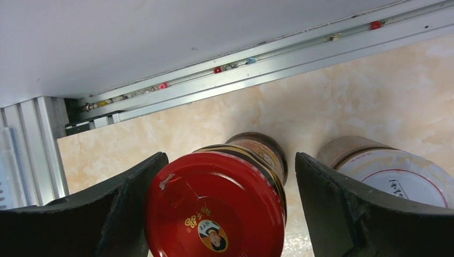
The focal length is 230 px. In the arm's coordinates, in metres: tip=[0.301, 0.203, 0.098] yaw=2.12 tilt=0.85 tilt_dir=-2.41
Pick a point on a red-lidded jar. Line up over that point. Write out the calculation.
Red-lidded jar: at (216, 205)
Spot straight below the gripper: (230, 158)
Error right in the picture ≈ 0.007 m, after correcting for the viewing angle (in raw pixels, the point is left of the landing spot)
Error up in the picture ≈ -0.008 m
Picture right, in the arm's axes = (cos(yaw), sin(yaw)) = (cos(2.12), sin(2.12)) = (-0.522, 0.853)
Picture up, in the arm's axes = (-sin(yaw), cos(yaw)) = (-0.853, -0.522)
Move = error right × picture right + error up × picture up = 0.007 × (-0.522, 0.853) + (-0.008) × (-0.853, -0.522) = (0.003, 0.010) m
Target = tip + move = (0.301, 0.203) + (0.003, 0.010) = (0.304, 0.213) m
Length of the move = √(0.003² + 0.010²) = 0.010 m
Lined up before moving (within 0.02 m)? 0.010 < 0.02, so yes
